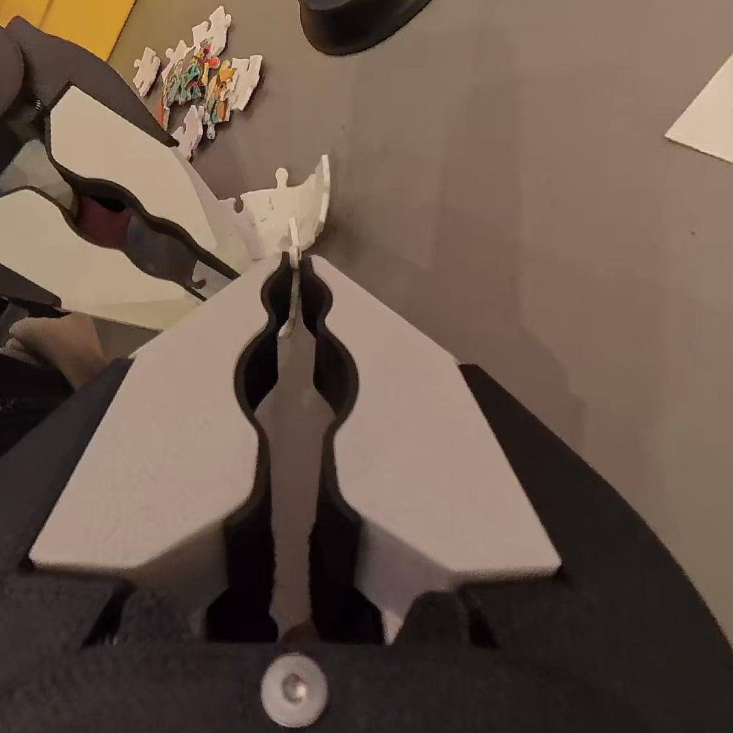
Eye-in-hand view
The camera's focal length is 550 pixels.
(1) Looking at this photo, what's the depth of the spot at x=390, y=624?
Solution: About 8.1cm.
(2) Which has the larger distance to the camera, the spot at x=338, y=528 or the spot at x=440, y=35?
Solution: The spot at x=440, y=35.
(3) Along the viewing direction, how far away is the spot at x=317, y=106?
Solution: About 19.9cm.
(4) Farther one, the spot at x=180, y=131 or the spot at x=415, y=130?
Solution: The spot at x=180, y=131.
